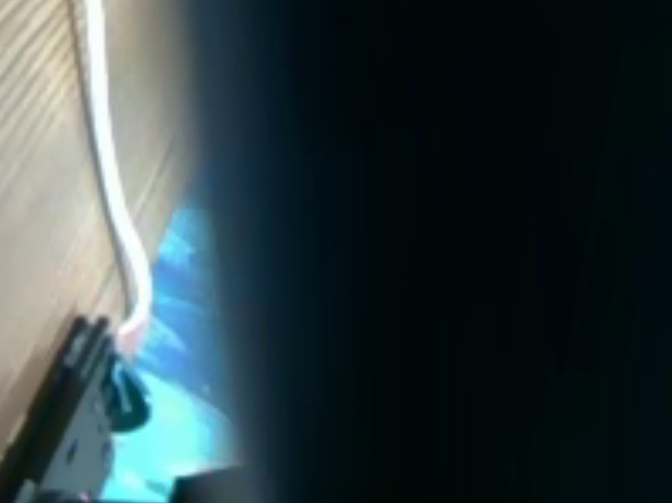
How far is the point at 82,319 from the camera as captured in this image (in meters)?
0.695

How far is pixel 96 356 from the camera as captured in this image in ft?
2.215

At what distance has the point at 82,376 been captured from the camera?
2.167ft

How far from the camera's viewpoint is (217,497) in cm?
53.4

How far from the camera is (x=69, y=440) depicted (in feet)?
2.058
